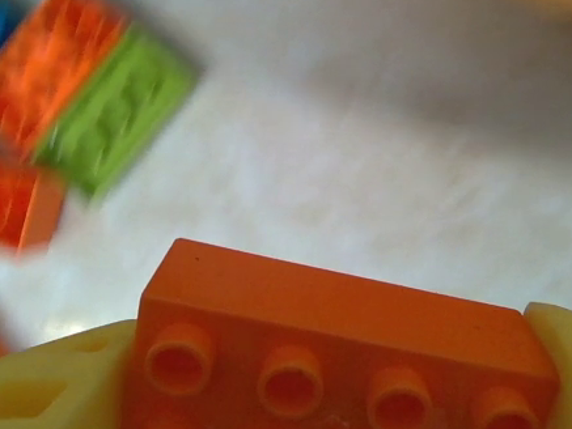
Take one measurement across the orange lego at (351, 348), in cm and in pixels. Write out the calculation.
Actual span ≈ 5.8 cm
Endpoints: (134, 348), (543, 348)
Span in pixels = 543 − 134 = 409 px
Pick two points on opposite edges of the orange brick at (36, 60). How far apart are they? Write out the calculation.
Actual span ≈ 3.3 cm
Endpoints: (10, 40), (77, 91)
Span in pixels = √((77 − 10)² + (91 − 40)²) = 84 px
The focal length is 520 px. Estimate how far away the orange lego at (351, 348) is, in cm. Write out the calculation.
Distance from the camera = focal length × actual span / span in pixels = 520 × 5.8 / 409 = 7.4 cm
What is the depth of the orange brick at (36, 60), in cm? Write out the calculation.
Distance from the camera = focal length × actual span / span in pixels = 520 × 3.3 / 84 = 20.4 cm
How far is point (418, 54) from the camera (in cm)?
20.2
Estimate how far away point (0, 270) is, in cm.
21.6
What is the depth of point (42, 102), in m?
0.192
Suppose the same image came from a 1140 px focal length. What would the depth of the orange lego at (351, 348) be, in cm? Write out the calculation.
Distance from the camera = focal length × actual span / span in pixels = 1140 × 5.8 / 409 = 16.2 cm
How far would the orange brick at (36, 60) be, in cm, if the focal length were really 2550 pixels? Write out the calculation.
Distance from the camera = focal length × actual span / span in pixels = 2550 × 3.3 / 84 = 100.2 cm
